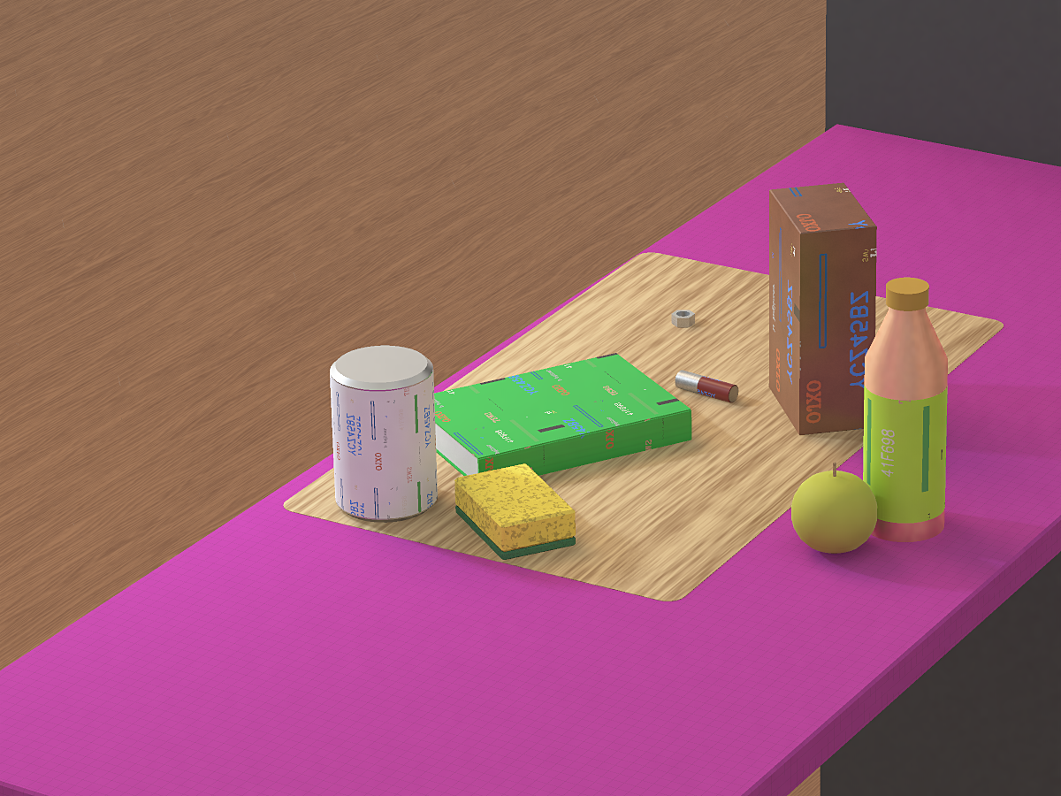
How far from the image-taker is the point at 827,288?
3.129 metres

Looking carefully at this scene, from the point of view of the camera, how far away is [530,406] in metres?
3.172

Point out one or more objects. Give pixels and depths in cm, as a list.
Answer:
- can (384, 433): 302.0 cm
- nut (683, 318): 336.1 cm

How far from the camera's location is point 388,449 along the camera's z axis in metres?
3.026

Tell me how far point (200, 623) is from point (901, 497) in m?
0.501

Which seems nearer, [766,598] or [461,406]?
[766,598]

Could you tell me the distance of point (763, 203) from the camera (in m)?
3.604

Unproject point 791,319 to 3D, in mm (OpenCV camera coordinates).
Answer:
(194, -58, 3159)

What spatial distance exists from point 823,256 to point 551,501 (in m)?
0.287

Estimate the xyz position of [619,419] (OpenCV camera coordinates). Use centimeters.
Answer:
(6.6, 1.6, 314.7)

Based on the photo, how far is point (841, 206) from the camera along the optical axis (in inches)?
124.12

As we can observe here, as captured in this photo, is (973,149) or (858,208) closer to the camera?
(858,208)

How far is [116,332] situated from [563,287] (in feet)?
1.876

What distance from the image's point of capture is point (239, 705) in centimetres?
280.7

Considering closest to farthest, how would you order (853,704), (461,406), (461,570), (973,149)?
1. (853,704)
2. (461,570)
3. (461,406)
4. (973,149)

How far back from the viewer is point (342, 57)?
6.214 m

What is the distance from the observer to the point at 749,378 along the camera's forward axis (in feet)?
10.731

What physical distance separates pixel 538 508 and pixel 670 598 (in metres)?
0.129
